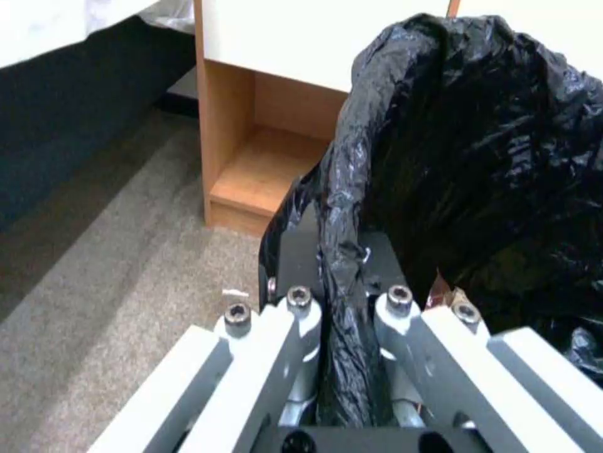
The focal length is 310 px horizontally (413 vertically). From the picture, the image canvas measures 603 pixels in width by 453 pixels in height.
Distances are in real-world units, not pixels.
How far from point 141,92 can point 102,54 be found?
4.44 inches

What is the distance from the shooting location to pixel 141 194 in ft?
2.35

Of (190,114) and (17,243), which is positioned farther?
(190,114)

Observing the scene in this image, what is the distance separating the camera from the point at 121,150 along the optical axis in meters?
0.82

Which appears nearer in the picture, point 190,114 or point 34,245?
point 34,245

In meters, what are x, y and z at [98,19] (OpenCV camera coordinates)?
(-0.218, -0.166, 0.324)

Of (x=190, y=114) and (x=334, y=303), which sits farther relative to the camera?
(x=190, y=114)

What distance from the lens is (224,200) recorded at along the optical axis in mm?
637

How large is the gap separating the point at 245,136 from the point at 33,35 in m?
0.55

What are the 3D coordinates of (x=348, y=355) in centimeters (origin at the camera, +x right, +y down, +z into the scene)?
(1.4, 2.8, 8.9)

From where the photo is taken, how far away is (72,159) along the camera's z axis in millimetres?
421

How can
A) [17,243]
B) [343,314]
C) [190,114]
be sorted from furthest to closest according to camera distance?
[190,114] → [17,243] → [343,314]

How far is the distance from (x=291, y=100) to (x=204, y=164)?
31.9 centimetres

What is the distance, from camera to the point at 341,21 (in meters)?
0.44

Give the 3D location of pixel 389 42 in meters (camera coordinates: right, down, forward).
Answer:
(0.044, -0.069, 0.152)

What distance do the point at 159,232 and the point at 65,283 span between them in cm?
17.4

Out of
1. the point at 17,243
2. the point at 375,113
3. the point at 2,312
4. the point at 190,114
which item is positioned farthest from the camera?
the point at 190,114

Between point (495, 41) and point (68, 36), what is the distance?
1.171 feet

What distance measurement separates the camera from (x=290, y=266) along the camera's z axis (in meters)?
0.11

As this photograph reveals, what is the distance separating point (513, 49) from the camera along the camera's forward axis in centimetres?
15.8

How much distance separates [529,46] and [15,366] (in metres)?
0.65

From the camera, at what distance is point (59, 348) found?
1.534 feet

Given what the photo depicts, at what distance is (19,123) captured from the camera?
1.100 ft
